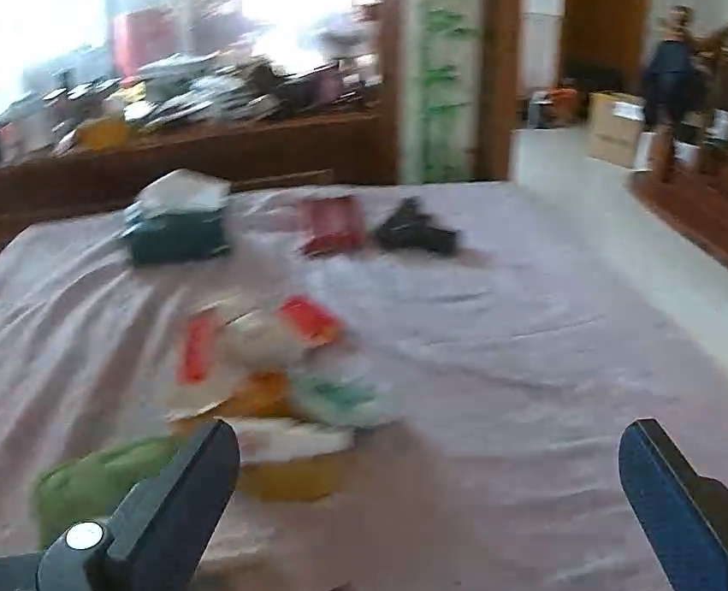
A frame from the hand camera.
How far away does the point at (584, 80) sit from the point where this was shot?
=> The camera is 432 cm from the point at (584, 80).
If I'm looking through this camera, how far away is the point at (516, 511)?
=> Maybe 33 cm.
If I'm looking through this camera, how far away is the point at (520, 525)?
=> Its depth is about 32 cm.
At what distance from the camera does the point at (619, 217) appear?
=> About 263 cm from the camera.
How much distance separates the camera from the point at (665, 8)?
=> I'd estimate 402 cm.
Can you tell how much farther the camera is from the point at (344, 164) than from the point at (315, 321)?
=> The gap is 50 cm.
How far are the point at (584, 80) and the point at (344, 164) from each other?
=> Approximately 427 cm.
